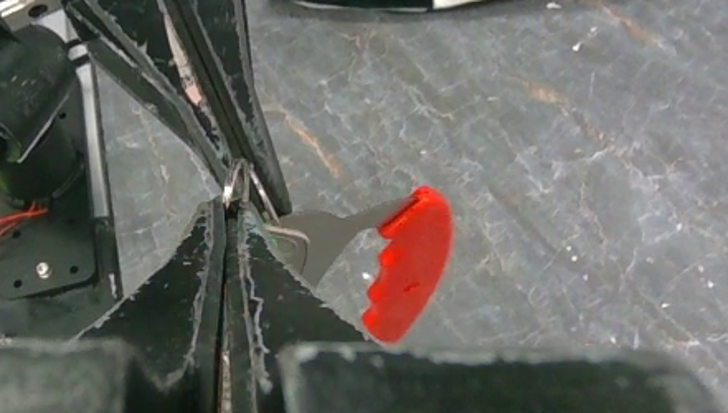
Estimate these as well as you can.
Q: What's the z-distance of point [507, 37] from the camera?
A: I'd estimate 58.8 centimetres.
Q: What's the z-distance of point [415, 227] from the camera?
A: I'd estimate 22.1 centimetres.
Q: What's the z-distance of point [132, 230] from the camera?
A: I'd estimate 49.4 centimetres.
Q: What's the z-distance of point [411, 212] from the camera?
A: I'd estimate 21.6 centimetres.
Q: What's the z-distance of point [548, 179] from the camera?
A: I'd estimate 52.0 centimetres.
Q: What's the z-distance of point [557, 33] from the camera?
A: I'd estimate 58.9 centimetres.
